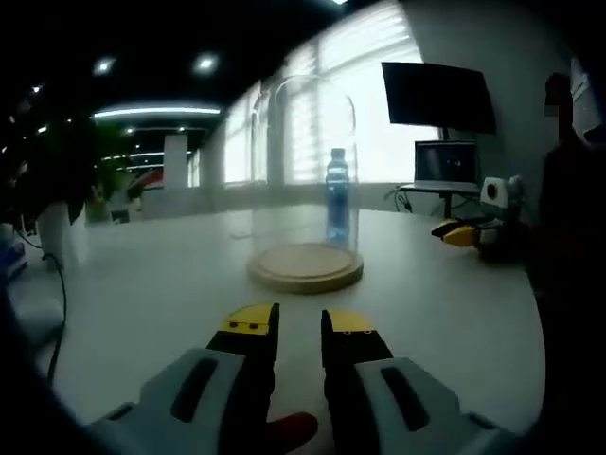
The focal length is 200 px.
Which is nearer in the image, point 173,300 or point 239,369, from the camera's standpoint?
point 239,369

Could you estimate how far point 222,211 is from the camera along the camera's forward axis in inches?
46.37

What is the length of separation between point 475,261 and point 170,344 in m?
0.43

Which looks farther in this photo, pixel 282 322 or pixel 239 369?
pixel 282 322

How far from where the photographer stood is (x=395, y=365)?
0.06m

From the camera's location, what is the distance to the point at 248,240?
0.52 metres

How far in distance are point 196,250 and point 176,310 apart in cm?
27.7

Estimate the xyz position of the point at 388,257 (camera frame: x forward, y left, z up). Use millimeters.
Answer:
(335, -140, -60)

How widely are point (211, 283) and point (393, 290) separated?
0.24 m

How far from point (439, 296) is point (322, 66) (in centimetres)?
224.3

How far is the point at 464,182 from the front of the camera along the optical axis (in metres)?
0.79

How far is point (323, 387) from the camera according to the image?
0.304ft

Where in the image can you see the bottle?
(337,195)

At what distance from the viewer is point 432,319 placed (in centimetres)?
14.4

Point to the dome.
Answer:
(307, 161)

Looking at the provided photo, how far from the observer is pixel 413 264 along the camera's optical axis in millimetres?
287

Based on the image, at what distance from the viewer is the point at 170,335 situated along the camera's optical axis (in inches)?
5.03

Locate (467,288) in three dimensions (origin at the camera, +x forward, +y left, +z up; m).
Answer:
(0.181, -0.193, -0.080)

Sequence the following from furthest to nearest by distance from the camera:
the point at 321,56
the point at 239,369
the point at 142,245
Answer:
the point at 321,56
the point at 142,245
the point at 239,369
